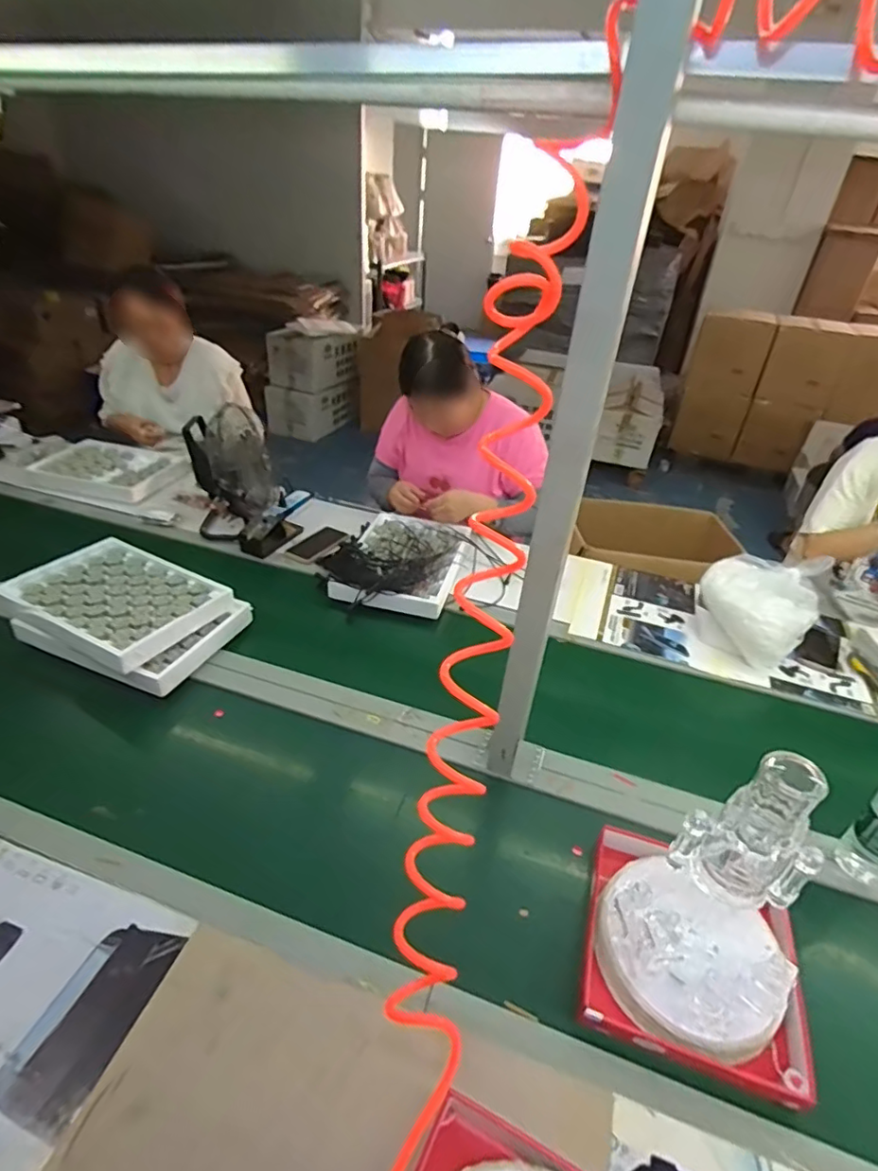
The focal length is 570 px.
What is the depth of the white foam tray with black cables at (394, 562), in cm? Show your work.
Opposite edges: (323, 560), (451, 590)
Real span: about 30.2 cm
Apparent span = sqrt((451 - 323)^2 + (590 - 560)^2) = 131 px
Depth = focal length * real span / apparent span = 570 * 30.2 / 131 = 131.4 cm
